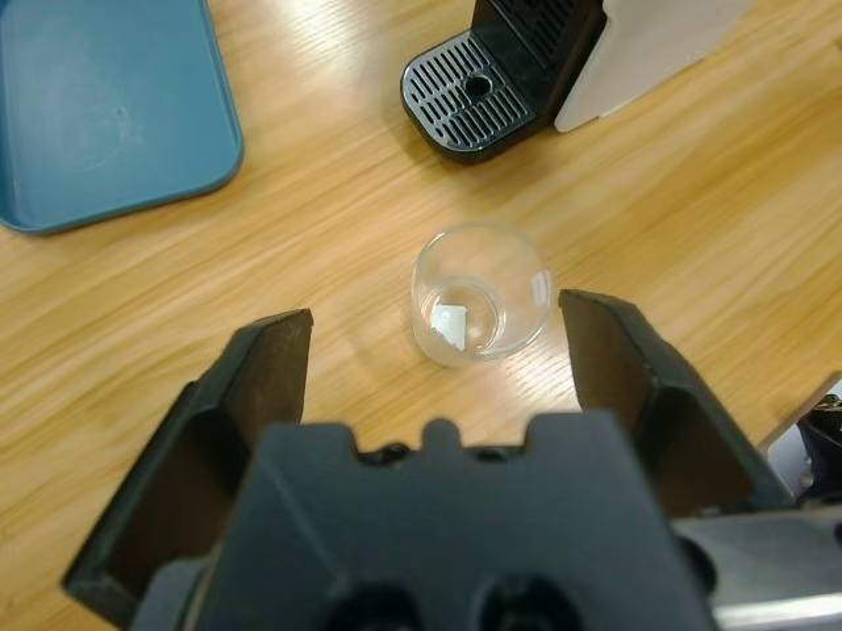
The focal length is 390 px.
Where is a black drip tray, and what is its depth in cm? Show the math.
Pixel: (463, 101)
Opposite edges: (425, 53), (495, 144)
Apparent span = sqrt((495 - 425)**2 + (144 - 53)**2) = 115 px
Actual span ~ 8.3 cm
Depth = focal length * actual span / apparent span = 390 * 8.3 / 115 = 28.1 cm
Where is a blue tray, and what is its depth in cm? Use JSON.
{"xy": [119, 117], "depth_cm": 27.1}
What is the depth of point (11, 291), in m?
0.248
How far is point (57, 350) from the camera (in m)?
0.246
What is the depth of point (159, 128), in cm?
27.2
